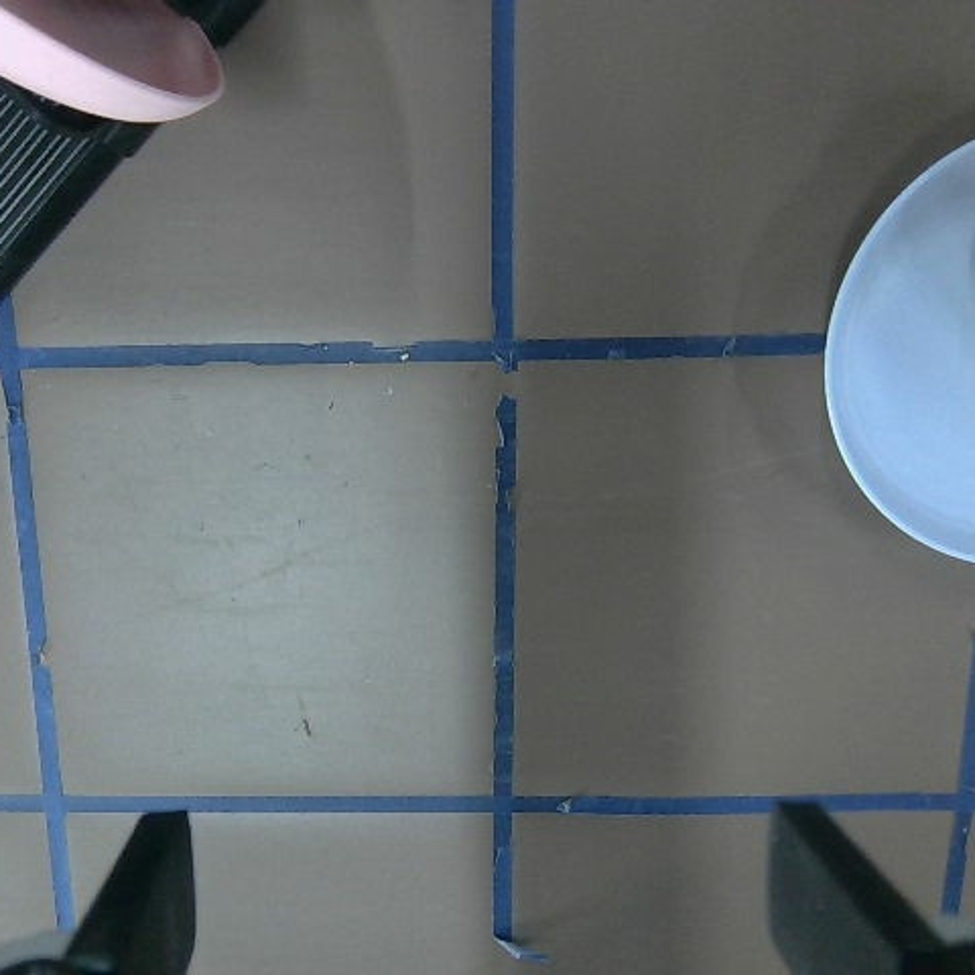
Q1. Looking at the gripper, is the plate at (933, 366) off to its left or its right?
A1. right

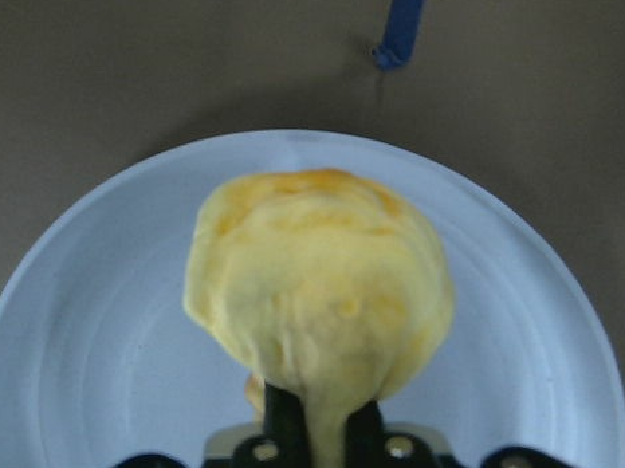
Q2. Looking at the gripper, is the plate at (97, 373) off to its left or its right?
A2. left

